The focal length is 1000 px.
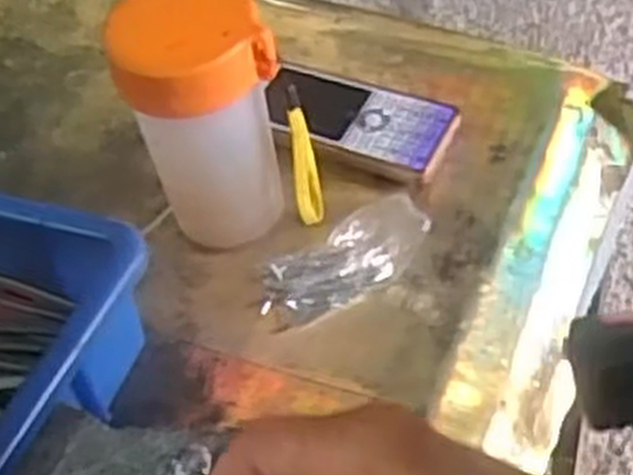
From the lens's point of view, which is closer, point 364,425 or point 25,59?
point 364,425

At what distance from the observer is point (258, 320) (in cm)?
49.9

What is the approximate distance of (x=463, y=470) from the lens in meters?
0.26

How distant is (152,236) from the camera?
0.55 metres

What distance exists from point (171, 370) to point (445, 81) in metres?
0.24

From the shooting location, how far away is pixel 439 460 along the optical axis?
26.1 centimetres

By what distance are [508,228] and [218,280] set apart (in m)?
0.15

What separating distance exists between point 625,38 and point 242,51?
3.629 ft

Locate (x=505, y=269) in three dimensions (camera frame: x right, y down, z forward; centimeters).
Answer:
(9.6, 1.6, 50.3)

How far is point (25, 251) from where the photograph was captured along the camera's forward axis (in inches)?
19.01

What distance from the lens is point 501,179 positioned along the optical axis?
0.54 metres

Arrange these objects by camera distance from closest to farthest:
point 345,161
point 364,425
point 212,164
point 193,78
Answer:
point 364,425, point 193,78, point 212,164, point 345,161

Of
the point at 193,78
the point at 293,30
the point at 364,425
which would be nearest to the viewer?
the point at 364,425

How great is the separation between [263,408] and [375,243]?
10.9 cm

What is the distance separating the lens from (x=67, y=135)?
1.987ft

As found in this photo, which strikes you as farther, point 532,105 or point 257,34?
point 532,105

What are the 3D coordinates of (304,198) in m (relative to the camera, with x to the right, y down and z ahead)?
(-0.006, -0.020, 0.522)

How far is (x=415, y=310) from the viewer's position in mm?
497

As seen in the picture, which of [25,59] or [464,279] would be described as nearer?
[464,279]

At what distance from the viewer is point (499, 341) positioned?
1.575 ft

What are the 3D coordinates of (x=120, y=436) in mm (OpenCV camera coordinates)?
(-79, 80, 402)

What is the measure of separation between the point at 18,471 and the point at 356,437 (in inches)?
7.41

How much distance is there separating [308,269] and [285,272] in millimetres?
12
